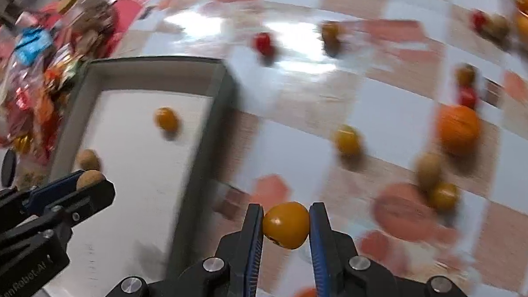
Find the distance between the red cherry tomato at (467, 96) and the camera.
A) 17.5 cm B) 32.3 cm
A
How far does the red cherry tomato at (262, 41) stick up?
1.7 cm
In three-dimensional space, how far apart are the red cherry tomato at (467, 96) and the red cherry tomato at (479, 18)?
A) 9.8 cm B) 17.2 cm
A
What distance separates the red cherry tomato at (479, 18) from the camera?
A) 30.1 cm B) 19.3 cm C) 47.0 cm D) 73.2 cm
B
